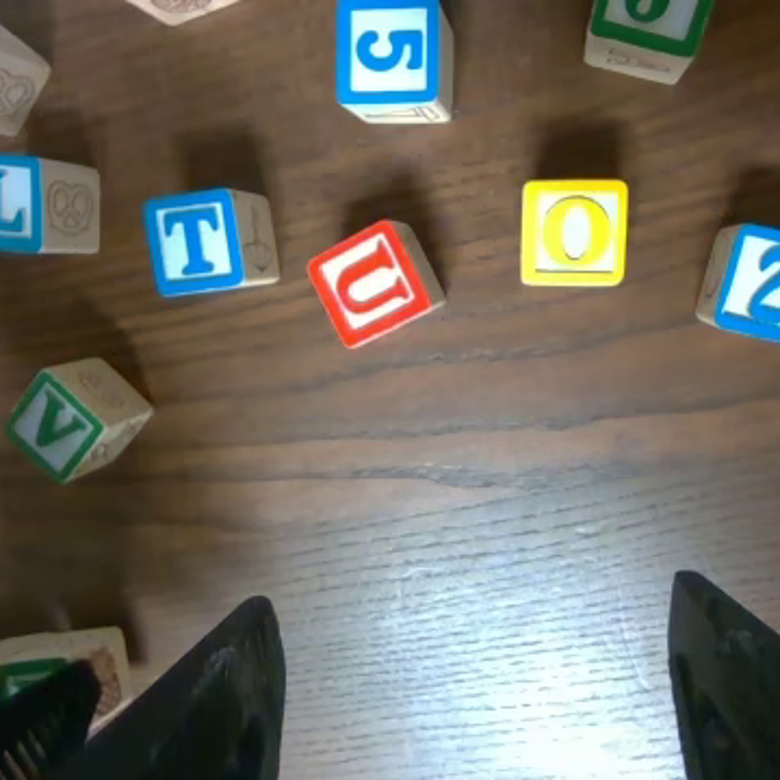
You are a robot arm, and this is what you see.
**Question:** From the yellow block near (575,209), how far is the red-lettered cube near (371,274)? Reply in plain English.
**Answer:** Straight-line distance, the yellow block near (575,209) to the red-lettered cube near (371,274): 6.3 cm.

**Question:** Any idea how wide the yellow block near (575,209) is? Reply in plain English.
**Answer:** The breadth of the yellow block near (575,209) is about 2.9 cm.

